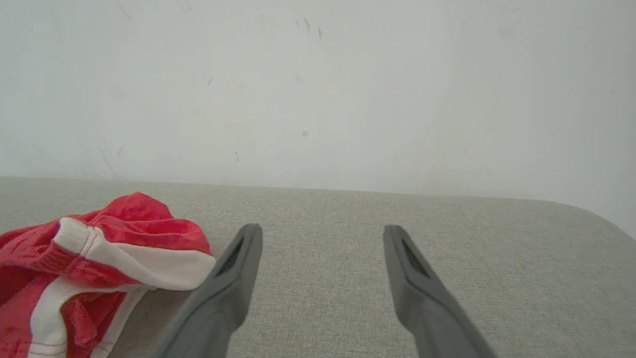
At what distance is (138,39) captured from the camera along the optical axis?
50.8 cm

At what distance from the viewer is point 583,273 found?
0.966 ft

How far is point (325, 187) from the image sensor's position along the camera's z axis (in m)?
0.59

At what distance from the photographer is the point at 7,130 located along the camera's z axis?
0.61 metres

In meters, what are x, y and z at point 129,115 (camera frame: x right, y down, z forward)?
(-0.334, -0.113, 0.571)

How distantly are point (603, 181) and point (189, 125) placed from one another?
0.72m

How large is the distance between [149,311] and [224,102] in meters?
0.38

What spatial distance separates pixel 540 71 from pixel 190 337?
0.57 meters

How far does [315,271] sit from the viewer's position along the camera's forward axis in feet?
0.92

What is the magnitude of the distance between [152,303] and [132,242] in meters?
0.06

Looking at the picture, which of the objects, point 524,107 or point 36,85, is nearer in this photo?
point 524,107

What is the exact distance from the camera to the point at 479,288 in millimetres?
266

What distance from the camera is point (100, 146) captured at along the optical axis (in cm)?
60.8

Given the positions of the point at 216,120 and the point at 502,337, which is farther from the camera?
the point at 216,120

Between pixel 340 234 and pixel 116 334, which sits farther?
pixel 340 234

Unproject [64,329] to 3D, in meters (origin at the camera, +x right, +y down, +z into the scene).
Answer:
(-0.146, 0.087, 0.178)

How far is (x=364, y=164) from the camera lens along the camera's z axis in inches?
22.27

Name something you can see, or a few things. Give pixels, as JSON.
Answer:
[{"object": "garment", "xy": [125, 220]}]
